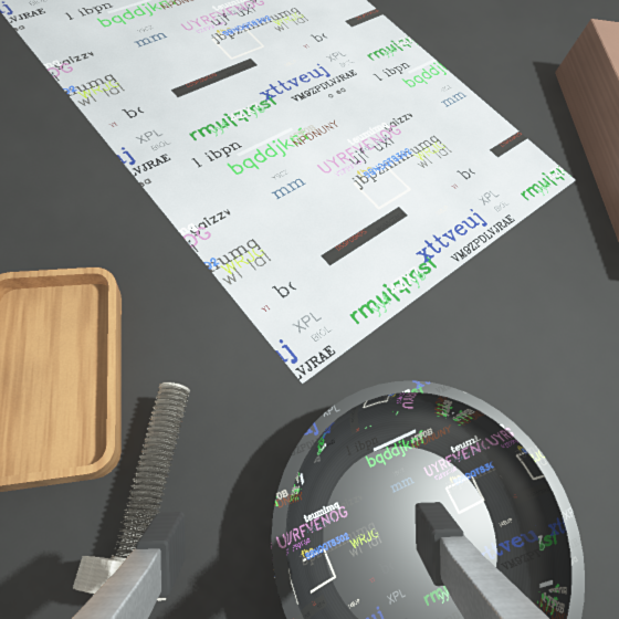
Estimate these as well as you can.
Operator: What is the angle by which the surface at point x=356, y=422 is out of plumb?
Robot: 38 degrees
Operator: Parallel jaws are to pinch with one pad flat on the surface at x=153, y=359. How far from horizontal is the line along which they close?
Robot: 90 degrees
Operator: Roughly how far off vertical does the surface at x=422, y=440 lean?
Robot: 59 degrees
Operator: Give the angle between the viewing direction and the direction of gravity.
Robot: 28 degrees
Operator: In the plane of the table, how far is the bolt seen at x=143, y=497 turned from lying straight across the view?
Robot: 83 degrees
